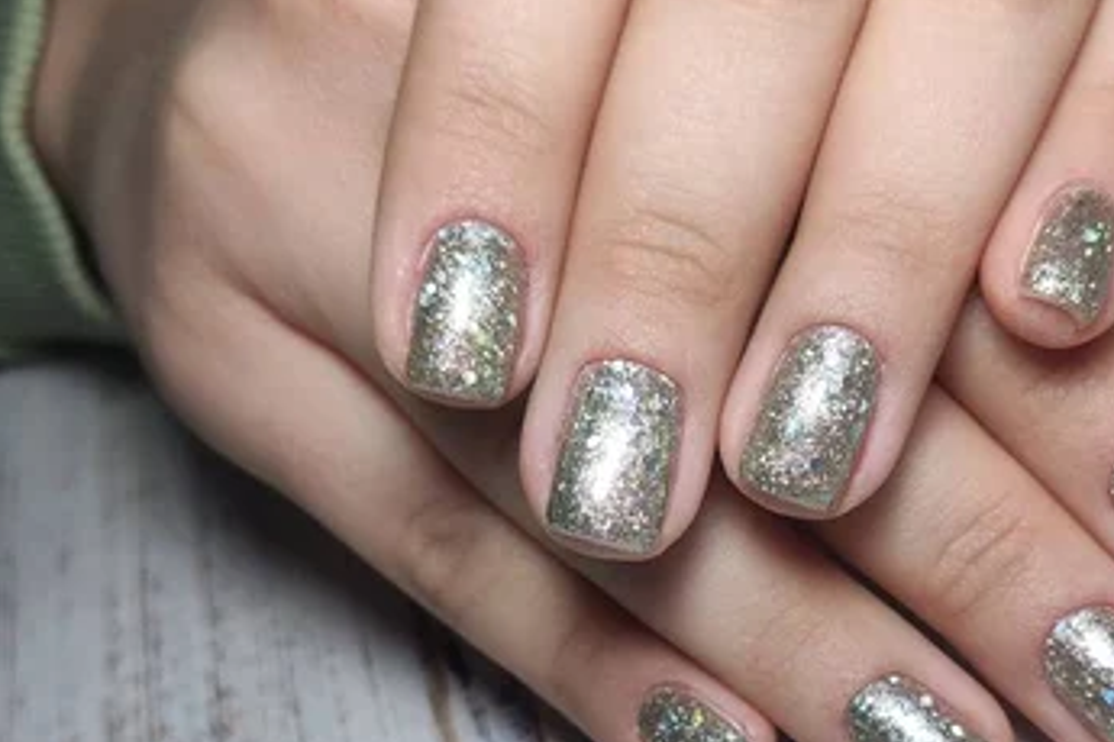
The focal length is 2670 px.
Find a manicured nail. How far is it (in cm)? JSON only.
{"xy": [618, 456], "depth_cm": 18.5}
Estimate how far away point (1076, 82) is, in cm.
19.2
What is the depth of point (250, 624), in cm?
23.5
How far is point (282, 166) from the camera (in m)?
0.208
